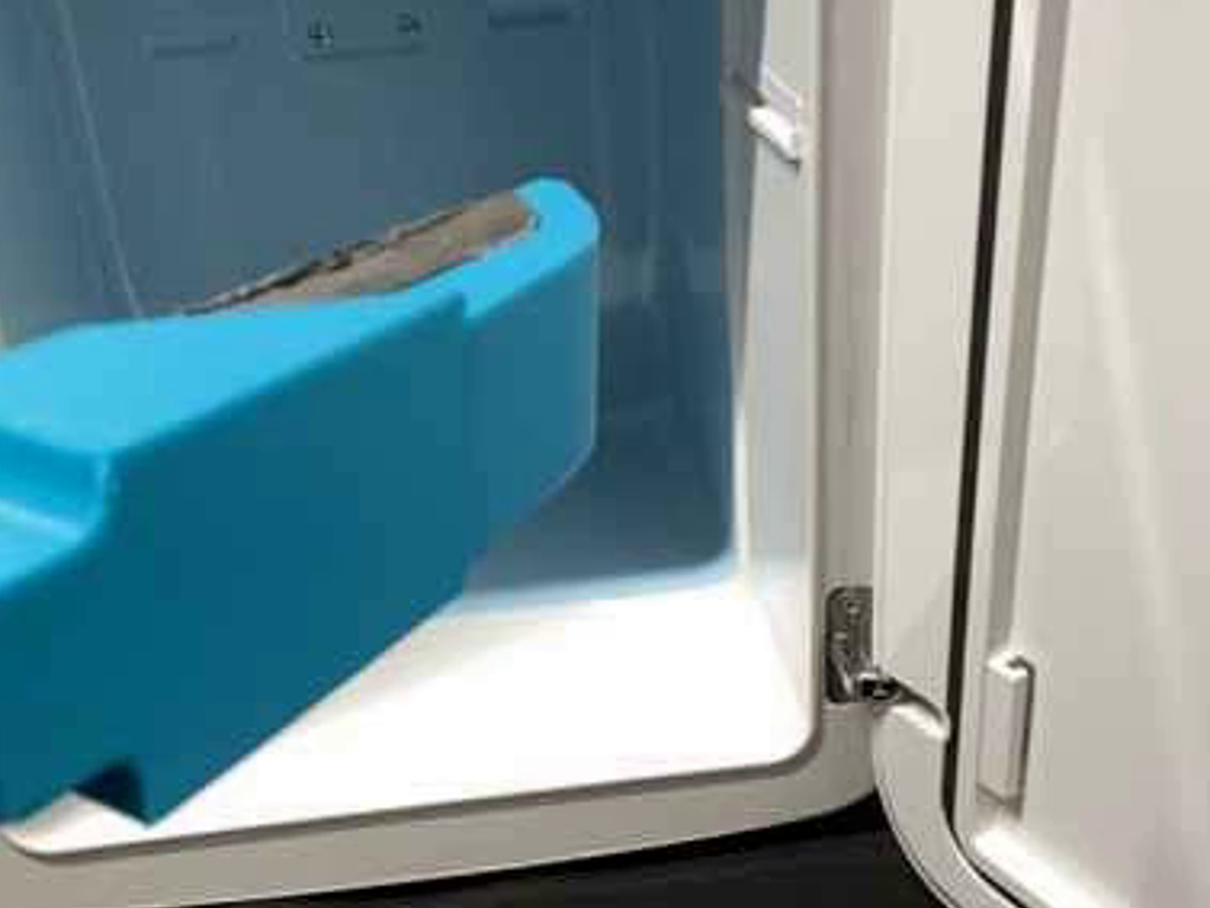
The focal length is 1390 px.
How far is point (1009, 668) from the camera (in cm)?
29.8
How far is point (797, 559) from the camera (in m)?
0.35
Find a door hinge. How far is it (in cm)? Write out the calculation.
Pixel: (845, 624)
Endpoints: (864, 588), (864, 701)
Size in pixels = 701 - 588 = 113 px
Physical size: about 2.7 cm
Depth = focal length * physical size / size in pixels = 1390 * 2.7 / 113 = 33.2 cm
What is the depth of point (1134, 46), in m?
0.23
